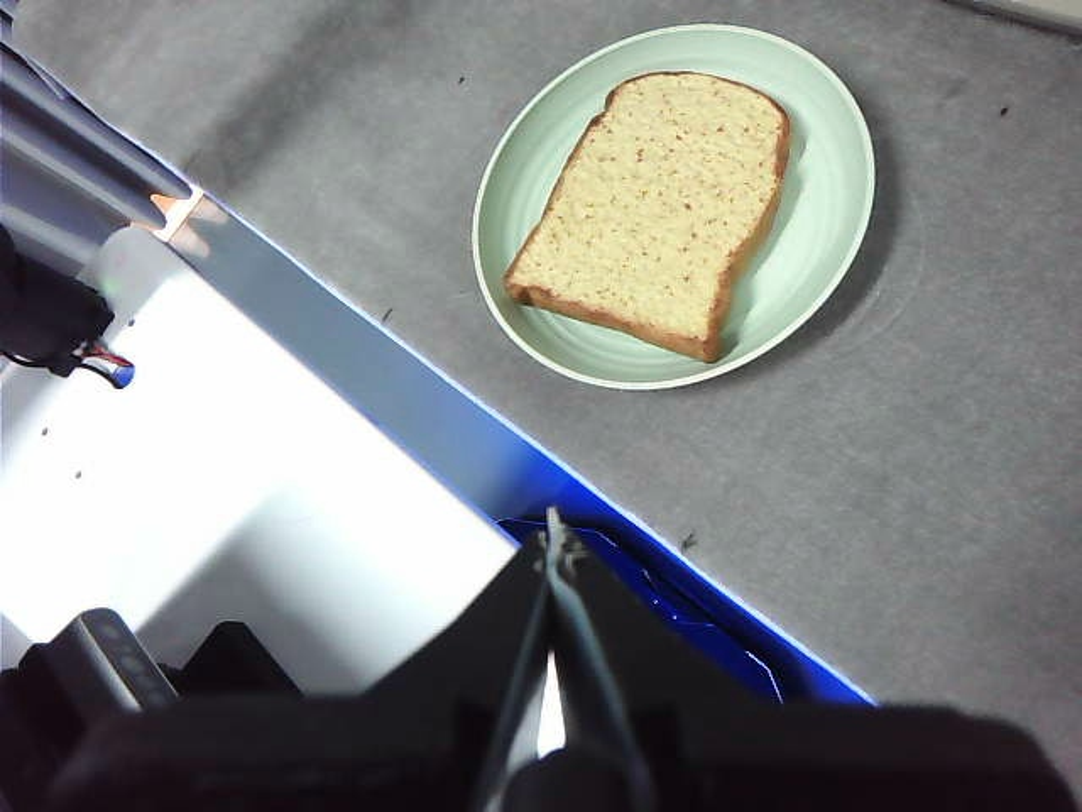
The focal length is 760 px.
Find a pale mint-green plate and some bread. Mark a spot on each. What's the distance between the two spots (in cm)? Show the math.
Pale mint-green plate: pixel (802, 263), depth ≈ 36.5 cm
Bread: pixel (663, 202), depth ≈ 37.5 cm
Difference across the image ≈ 7.2 cm
Depth difference = 37.5 - 36.5 = 1.0 cm
Distance = sqrt(difference across the image^2 + depth difference^2) = sqrt(7.2^2 + 1.0^2) = 7.3 cm
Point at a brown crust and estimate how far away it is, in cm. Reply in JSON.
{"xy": [528, 295], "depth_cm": 38.4}
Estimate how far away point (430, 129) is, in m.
0.472
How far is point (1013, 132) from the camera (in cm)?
34.8
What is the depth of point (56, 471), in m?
0.490
